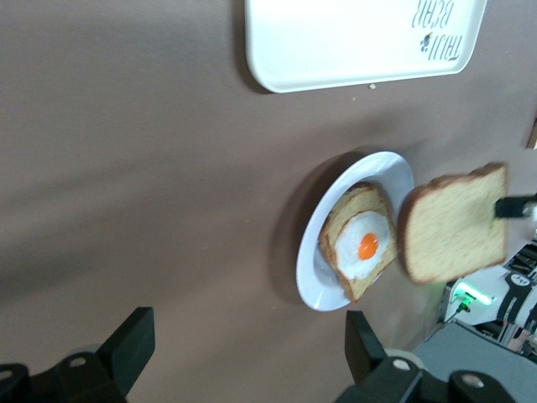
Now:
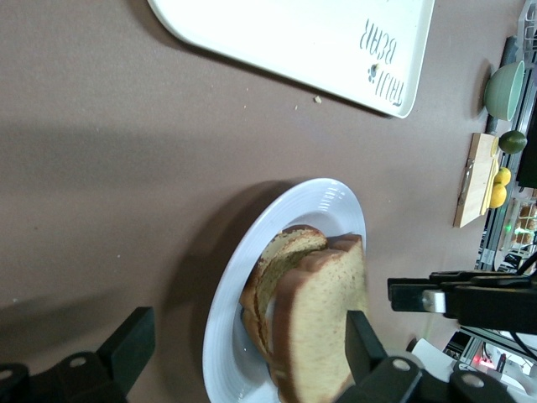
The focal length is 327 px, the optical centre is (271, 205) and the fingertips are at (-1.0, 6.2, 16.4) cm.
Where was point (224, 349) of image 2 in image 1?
[308, 268]
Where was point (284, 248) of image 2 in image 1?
[346, 203]
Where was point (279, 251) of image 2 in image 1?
[343, 205]
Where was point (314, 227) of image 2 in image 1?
[370, 184]
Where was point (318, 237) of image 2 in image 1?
[372, 191]
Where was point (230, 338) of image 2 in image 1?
[312, 262]
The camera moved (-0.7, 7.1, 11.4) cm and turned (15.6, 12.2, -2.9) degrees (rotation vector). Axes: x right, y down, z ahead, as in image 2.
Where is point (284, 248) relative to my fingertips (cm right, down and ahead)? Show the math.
In image 1: (346, 203)
Lens distortion: small
Without the rotation = (346, 203) rotated by (-15.6, -12.2, 2.9) degrees = (274, 295)
Disparity in y = 295 − 248 = 47 px
Pixels from centre = 295 − 205 = 90 px
Depth = (focal length × move down − pixels from centre × move ahead) ÷ disparity = (327 × 7.1 − 90 × 11.4) ÷ 47 = (2321.7 − 1026) ÷ 47 = 1295.7 ÷ 47 = 27.6 cm
Right of the camera = (x − centre x) × depth ÷ focal length = (284 − 271) × 27.6 ÷ 327 = 1.1 cm
Down from the camera = (y − centre y) × depth ÷ focal length = (248 − 205) × 27.6 ÷ 327 = 3.6 cm
Offset = (right, down, depth) − fingertips = (1.1, 3.6, 27.6) − (-1.0, 6.2, 16.4) = (2.1, -2.6, 11.2) cm
Is that point where the fingertips would close? no
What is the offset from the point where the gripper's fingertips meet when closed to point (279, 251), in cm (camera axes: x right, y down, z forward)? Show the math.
In image 1: (343, 205)
Lens distortion: small
Without the rotation = (343, 205) rotated by (-15.6, -12.2, 2.9) degrees = (271, 297)
Disparity in y = 297 − 251 = 46 px
Pixels from centre = 297 − 205 = 92 px
Depth = (focal length × move down − pixels from centre × move ahead) ÷ disparity = (327 × 7.1 − 92 × 11.4) ÷ 46 = (2321.7 − 1048.8) ÷ 46 = 1272.9 ÷ 46 = 27.7 cm
Right of the camera = (x − centre x) × depth ÷ focal length = (279 − 271) × 27.7 ÷ 327 = 0.7 cm
Down from the camera = (y − centre y) × depth ÷ focal length = (251 − 205) × 27.7 ÷ 327 = 3.9 cm
Offset = (right, down, depth) − fingertips = (0.7, 3.9, 27.7) − (-1.0, 6.2, 16.4) = (1.7, -2.3, 11.3) cm
Is that point where the fingertips would close? no
